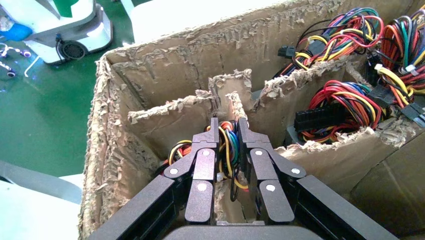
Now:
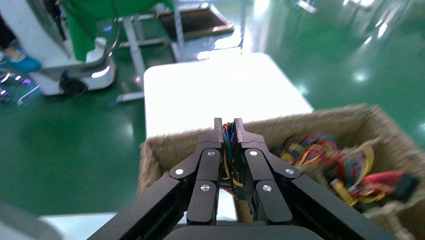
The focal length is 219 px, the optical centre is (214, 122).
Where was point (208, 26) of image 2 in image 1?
out of view
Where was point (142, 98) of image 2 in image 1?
hidden
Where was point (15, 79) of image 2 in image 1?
[15, 51]
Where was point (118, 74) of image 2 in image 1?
[115, 30]
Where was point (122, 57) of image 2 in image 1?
[116, 11]
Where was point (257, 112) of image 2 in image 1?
hidden
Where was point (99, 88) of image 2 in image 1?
[99, 49]
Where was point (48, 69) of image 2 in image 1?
[41, 33]
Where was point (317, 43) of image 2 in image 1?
out of view
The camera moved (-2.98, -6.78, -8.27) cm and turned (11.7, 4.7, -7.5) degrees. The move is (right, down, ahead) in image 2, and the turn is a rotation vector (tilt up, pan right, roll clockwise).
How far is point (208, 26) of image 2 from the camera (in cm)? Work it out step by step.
Same point in image 1: out of view, so can't triangulate
Estimated depth ≈ 179.8 cm
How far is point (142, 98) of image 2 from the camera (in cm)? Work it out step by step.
Same point in image 1: hidden, so can't triangulate
Estimated depth ≈ 171.5 cm
